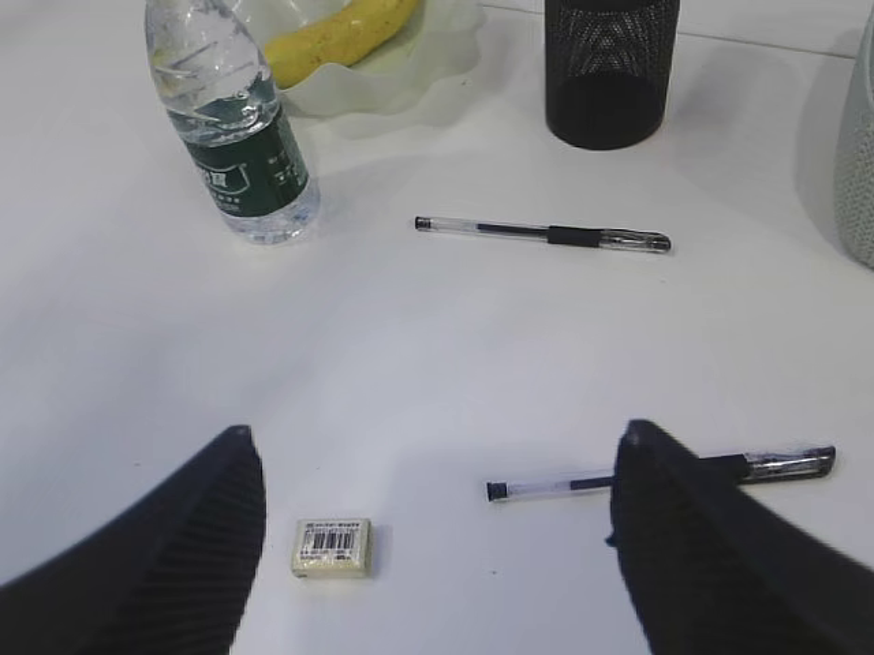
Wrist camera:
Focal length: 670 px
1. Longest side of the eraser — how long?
34 millimeters
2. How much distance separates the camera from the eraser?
287 millimeters
